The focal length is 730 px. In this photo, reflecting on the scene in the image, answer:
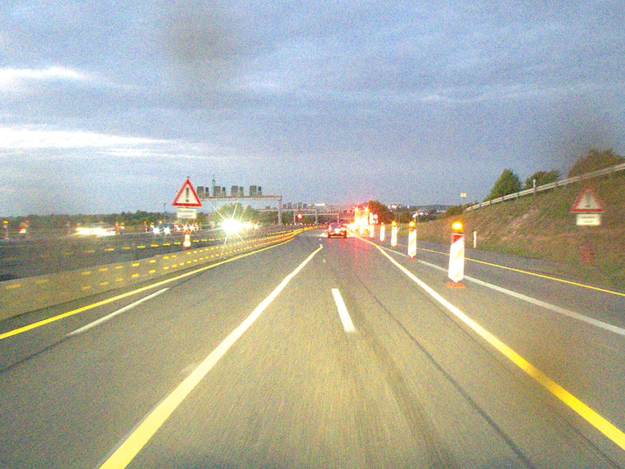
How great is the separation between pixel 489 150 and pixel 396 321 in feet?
25.4

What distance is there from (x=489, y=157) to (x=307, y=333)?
373 inches

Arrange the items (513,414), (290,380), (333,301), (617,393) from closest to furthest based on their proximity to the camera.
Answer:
(513,414) < (617,393) < (290,380) < (333,301)

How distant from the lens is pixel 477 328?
10.4 metres

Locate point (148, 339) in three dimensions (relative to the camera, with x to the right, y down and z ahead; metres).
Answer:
(-2.10, 1.28, 9.58)

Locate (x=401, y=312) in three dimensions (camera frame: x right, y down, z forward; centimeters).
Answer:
(151, 127, 1247)

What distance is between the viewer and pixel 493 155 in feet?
57.8

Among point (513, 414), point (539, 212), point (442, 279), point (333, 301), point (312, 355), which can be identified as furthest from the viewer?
point (539, 212)

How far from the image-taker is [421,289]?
54.3 ft

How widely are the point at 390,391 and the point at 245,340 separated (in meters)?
3.20

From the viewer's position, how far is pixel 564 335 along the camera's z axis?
9.88 meters

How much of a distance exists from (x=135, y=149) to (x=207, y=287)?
11.9m

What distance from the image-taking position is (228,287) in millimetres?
16918

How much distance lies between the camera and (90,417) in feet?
18.9

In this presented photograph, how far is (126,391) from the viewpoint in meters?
6.64

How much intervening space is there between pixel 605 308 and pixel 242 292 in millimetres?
7287

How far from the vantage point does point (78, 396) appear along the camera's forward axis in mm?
6439

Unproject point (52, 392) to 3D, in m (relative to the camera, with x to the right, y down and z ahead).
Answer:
(-2.25, 1.31, 6.53)

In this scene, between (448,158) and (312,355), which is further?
(448,158)

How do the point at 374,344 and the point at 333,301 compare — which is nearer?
the point at 374,344

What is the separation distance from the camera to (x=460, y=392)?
658cm

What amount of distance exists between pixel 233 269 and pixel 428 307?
10816 mm

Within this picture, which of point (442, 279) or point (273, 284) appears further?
point (442, 279)
